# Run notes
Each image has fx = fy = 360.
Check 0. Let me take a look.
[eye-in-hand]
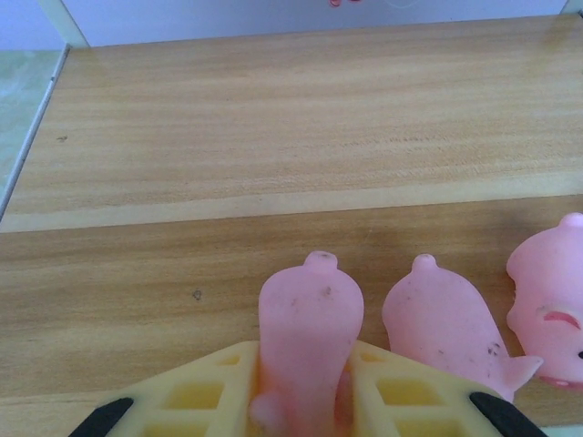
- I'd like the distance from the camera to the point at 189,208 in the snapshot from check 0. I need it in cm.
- 14 centimetres
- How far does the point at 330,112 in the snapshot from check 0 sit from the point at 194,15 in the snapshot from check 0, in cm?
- 10 centimetres
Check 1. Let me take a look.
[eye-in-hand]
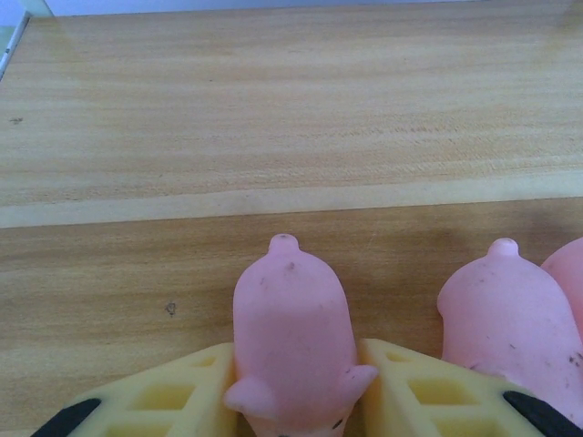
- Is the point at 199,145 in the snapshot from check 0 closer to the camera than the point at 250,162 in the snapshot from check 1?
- No
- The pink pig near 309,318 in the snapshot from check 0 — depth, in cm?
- 8 centimetres
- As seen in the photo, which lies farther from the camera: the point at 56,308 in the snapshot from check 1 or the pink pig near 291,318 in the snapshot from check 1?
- The point at 56,308 in the snapshot from check 1
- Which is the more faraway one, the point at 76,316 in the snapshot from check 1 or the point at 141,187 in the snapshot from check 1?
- The point at 141,187 in the snapshot from check 1
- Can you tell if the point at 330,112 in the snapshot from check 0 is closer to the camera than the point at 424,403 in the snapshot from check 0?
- No
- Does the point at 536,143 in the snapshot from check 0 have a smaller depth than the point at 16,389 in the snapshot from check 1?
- No
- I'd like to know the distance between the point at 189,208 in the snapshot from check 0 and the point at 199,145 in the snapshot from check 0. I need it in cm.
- 3 centimetres
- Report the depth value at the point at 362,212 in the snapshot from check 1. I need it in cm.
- 12 centimetres
